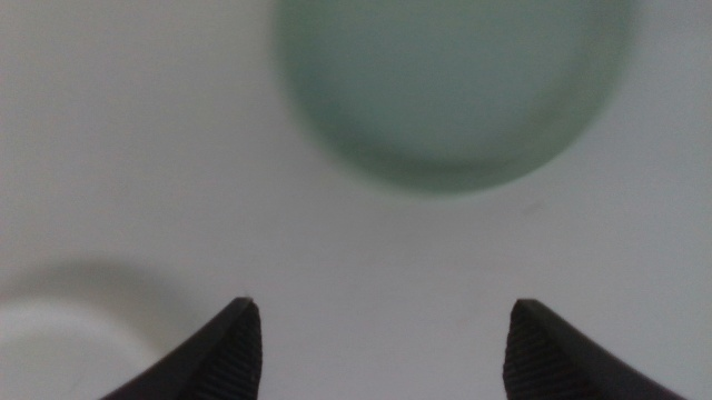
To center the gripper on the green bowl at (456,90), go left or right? My answer: right.
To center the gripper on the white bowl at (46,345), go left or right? My answer: left.
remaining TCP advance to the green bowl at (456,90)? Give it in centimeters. That'd be 19 centimeters.
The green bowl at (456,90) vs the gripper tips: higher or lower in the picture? In the picture, the green bowl at (456,90) appears higher than the gripper tips.
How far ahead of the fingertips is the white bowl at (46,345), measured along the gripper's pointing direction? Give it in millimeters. About 137 millimeters, forward only.
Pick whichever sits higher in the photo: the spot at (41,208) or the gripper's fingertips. In the photo, the spot at (41,208) appears higher than the gripper's fingertips.
